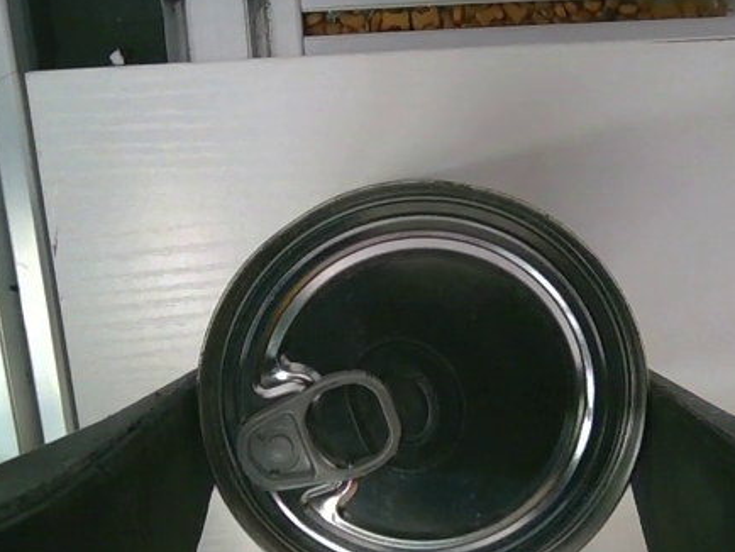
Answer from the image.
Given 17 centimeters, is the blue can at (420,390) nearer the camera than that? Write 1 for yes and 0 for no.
1
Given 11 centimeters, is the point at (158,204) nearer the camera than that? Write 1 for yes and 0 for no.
0
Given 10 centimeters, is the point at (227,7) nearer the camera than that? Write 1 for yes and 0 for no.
0
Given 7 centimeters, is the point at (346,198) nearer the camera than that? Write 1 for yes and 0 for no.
0
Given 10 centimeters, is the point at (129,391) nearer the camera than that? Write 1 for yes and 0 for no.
0
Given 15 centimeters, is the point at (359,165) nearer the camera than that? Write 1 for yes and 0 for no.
0
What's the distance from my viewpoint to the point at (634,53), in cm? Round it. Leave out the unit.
22
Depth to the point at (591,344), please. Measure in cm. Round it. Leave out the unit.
12
